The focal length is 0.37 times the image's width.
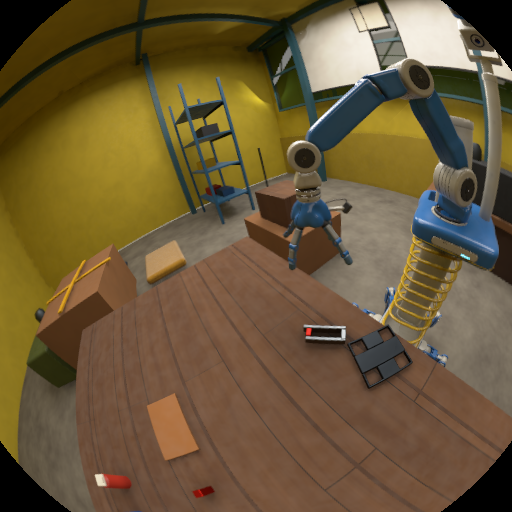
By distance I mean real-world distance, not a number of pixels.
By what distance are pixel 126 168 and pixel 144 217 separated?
3.998ft

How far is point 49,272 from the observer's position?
8.814 ft

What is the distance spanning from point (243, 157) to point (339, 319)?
486.0 cm

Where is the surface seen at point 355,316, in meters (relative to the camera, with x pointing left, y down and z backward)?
(-0.295, 0.179, -0.492)

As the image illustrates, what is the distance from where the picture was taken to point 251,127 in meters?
4.204

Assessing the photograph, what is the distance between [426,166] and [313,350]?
357.7 centimetres

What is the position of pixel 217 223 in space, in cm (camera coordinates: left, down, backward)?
(67.5, -57.0, -326.1)

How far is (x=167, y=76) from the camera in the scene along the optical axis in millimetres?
2573

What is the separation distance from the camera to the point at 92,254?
130.94 inches

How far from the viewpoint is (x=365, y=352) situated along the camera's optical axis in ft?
1.259

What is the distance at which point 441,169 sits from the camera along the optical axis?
1.021 ft

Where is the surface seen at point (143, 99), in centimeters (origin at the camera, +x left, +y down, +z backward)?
(243.1, -338.2, -260.2)

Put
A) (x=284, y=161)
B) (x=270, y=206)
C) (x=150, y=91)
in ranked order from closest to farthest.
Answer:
(x=270, y=206), (x=150, y=91), (x=284, y=161)

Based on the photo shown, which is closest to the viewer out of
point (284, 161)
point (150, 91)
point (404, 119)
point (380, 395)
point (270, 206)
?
point (380, 395)

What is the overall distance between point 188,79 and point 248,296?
499.1 centimetres

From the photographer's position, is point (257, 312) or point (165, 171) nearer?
point (257, 312)

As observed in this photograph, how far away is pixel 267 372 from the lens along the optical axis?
1.402 ft

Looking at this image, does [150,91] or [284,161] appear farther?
[284,161]

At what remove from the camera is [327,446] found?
0.774ft

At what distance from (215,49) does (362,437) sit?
244.42 inches

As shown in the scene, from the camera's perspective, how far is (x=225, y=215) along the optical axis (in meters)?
3.487

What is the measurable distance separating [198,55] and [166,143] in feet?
8.632

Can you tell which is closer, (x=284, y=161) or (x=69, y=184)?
(x=69, y=184)
